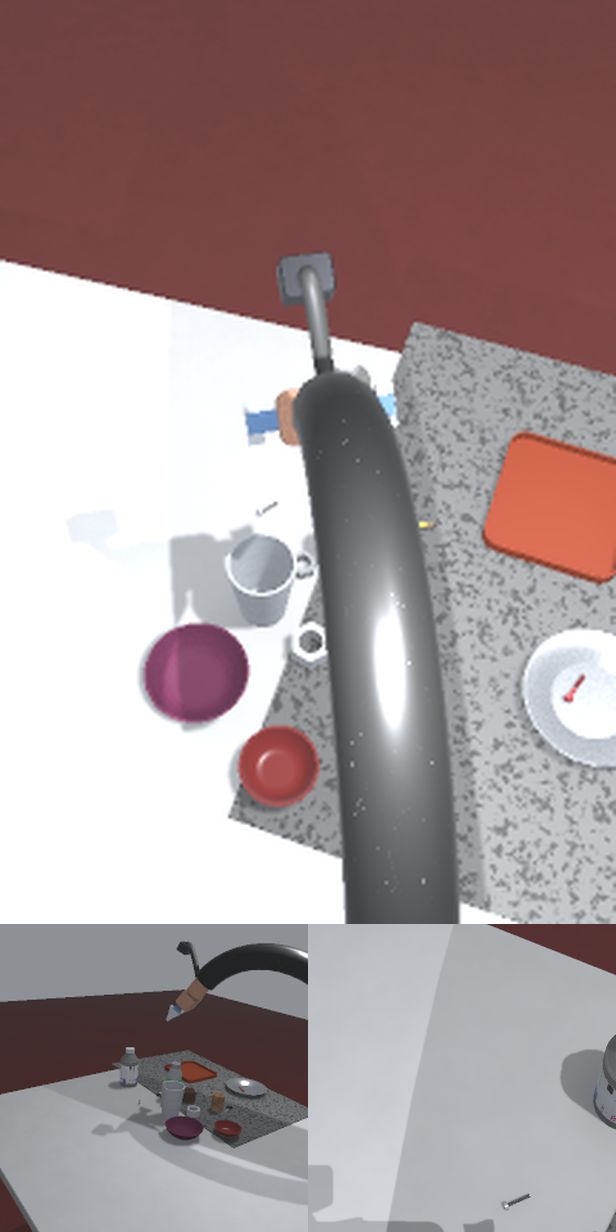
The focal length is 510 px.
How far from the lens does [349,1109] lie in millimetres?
507

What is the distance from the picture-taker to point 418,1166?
47.4 cm

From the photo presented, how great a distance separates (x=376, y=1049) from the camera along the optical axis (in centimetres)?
53.1

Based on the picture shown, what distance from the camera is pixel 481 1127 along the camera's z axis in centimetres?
48.1

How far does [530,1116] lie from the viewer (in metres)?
0.479

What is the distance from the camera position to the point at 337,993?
1.855 feet

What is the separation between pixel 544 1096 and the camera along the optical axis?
485 millimetres
